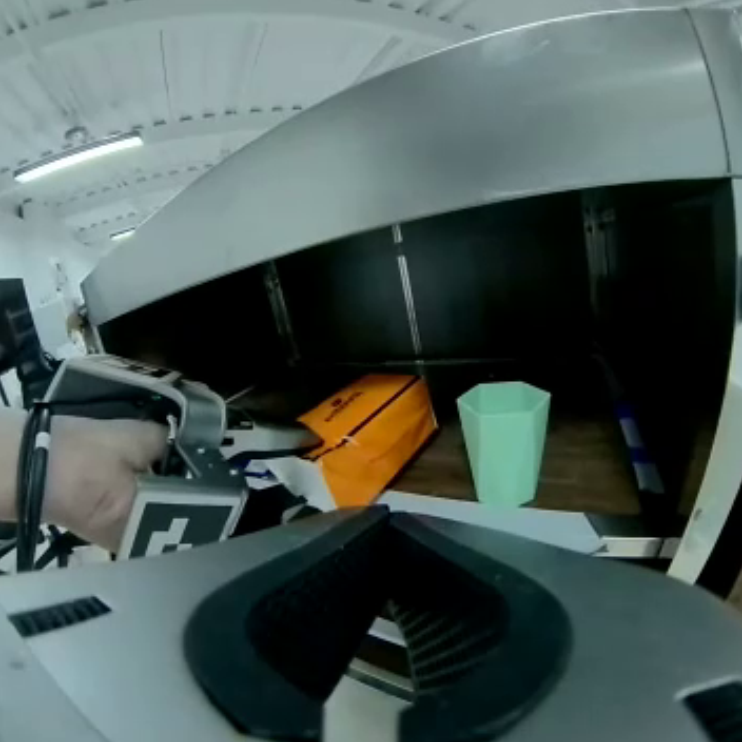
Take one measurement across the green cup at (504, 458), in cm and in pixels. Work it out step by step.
True size ≈ 10.6 cm
Opposite edges: (504, 382), (504, 506)
Size in pixels = 506 - 382 = 124 px
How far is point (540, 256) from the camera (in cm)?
51.5
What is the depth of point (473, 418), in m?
0.233
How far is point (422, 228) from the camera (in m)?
0.587
